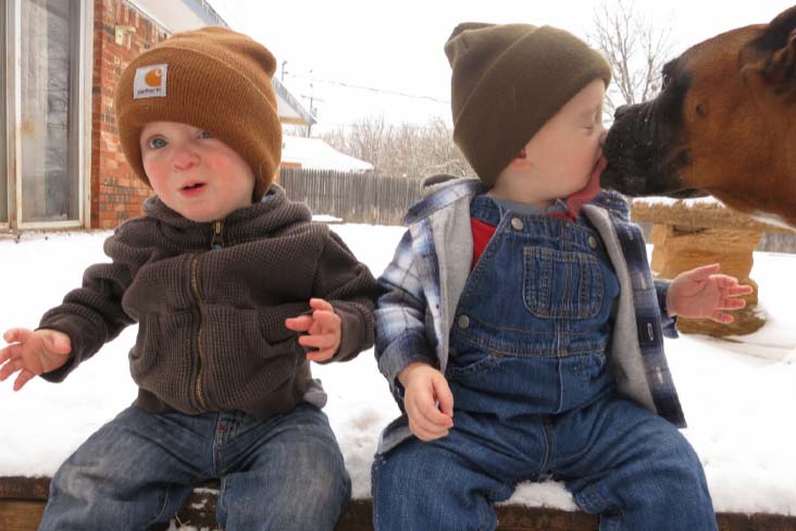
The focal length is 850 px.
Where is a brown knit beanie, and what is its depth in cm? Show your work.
Position in the image: (204, 96)
Endpoints: (122, 72), (278, 118)
Size in pixels = √((278 − 122)² + (118 − 72)²) = 163 px
Actual size ≈ 17.3 cm
Distance from the camera = focal length × actual size / size in pixels = 850 × 17.3 / 163 = 90.2 cm
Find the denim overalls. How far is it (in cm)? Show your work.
Position in the image: (532, 316)
Endpoints: (519, 411), (547, 215)
Size in pixels = √((547 − 519)² + (411 − 215)²) = 198 px
Actual size ≈ 20.7 cm
Distance from the camera = focal length × actual size / size in pixels = 850 × 20.7 / 198 = 88.9 cm
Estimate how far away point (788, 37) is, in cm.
95.8
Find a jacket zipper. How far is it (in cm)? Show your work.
Position in the image: (197, 295)
Endpoints: (199, 404), (214, 221)
Size in pixels = √((214 − 199)² + (404 − 221)²) = 184 px
Actual size ≈ 19.6 cm
Distance from the camera = focal length × actual size / size in pixels = 850 × 19.6 / 184 = 90.5 cm
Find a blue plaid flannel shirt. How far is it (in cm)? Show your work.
Position in the image: (430, 300)
Endpoints: (380, 279), (673, 320)
Size in pixels = √((673 − 380)² + (320 − 279)²) = 296 px
Actual size ≈ 31.7 cm
Distance from the camera = focal length × actual size / size in pixels = 850 × 31.7 / 296 = 91.0 cm
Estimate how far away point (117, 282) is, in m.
0.929
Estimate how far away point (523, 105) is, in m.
0.891
